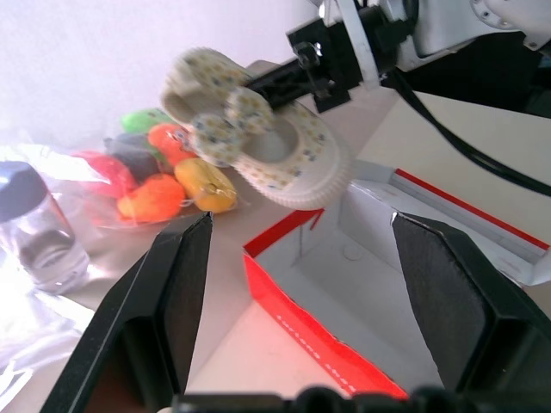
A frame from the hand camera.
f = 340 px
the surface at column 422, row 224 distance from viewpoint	87 millimeters
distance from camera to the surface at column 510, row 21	184 millimeters
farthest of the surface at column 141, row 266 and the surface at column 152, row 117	The surface at column 152, row 117
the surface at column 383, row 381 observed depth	217 millimeters
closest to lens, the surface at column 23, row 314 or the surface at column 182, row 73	The surface at column 182, row 73
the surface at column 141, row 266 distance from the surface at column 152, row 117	438 millimeters
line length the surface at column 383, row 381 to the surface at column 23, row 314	315 millimeters
